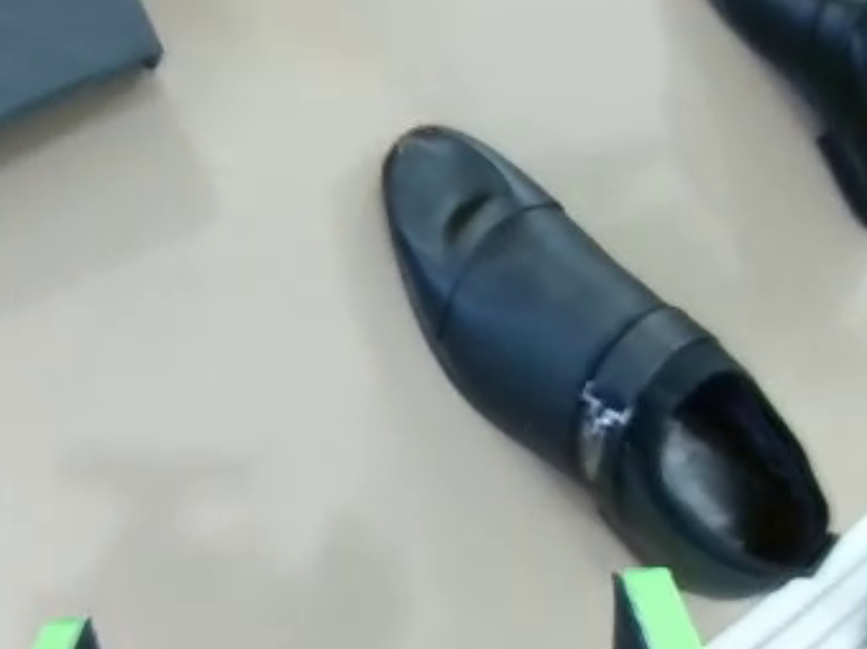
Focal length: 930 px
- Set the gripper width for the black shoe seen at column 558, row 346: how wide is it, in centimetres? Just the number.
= 8.9
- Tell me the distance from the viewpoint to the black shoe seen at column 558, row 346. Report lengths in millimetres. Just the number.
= 390
